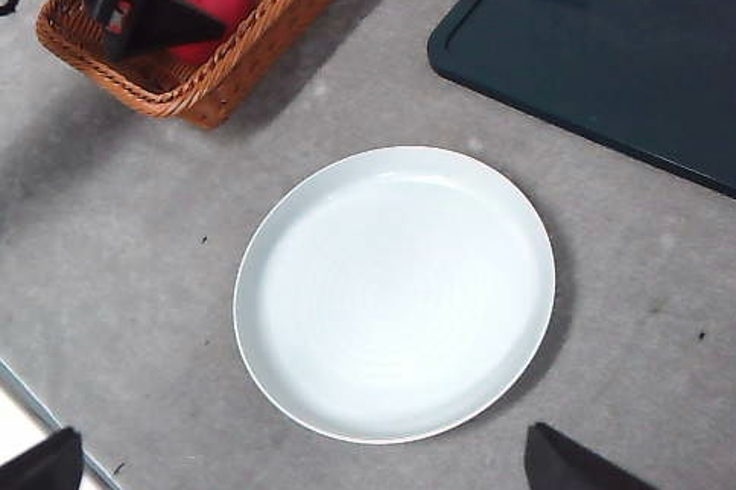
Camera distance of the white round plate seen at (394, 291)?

I'd estimate 15.9 inches.

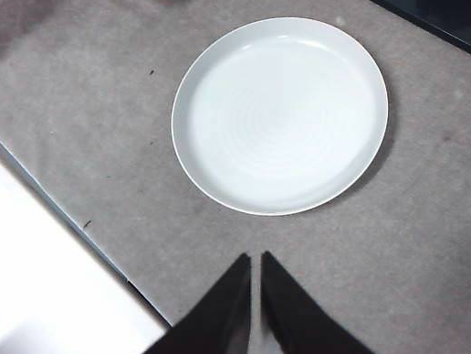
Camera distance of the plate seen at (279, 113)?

I'd estimate 14.4 inches.

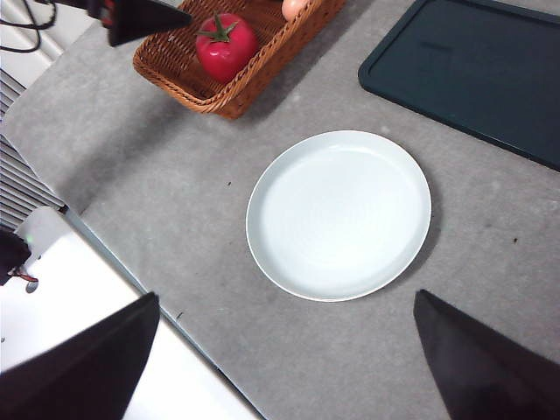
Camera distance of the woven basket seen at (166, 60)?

I'd estimate 22.3 inches.

